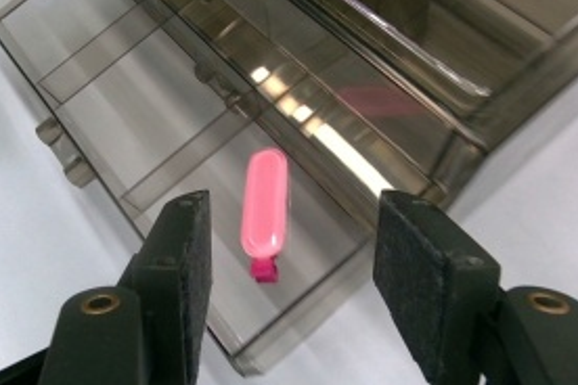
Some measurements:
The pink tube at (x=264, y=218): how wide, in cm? around 1.5 centimeters
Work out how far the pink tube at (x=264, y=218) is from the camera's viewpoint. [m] around 0.159 meters
